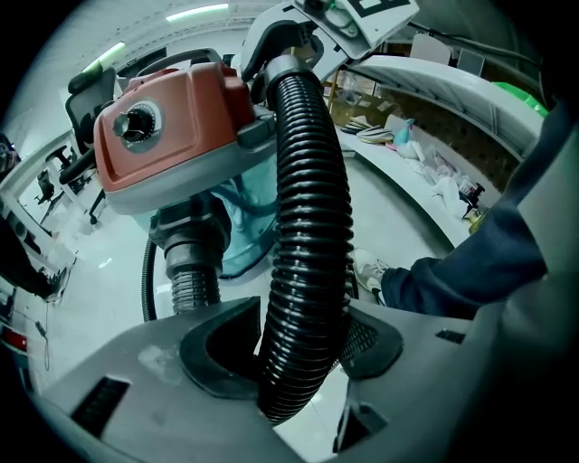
Query: What is the distance between the camera and point (381, 243) in centimetres?
Result: 46.5cm
Query: From this vantage point, how far off is point (372, 162) in centimetres?
Result: 54.5cm
Query: Measure how far point (370, 234) and point (417, 221) are from each other. In centimetres, please.
Result: 32.7cm
Query: depth from camera for point (359, 238)
In centimetres, please.
Result: 47.5cm
Query: does point (377, 146) exceed 40cm in distance from the camera
Result: Yes
Query: What's the distance from my viewpoint to point (370, 234) in centimetres?
Result: 48.5cm
Query: Checking: how far is point (417, 221) from my camera right now in centimetres?
Result: 53.7cm
Query: For this image, determine the depth of point (353, 216). In centimetres, please.
Result: 53.1cm
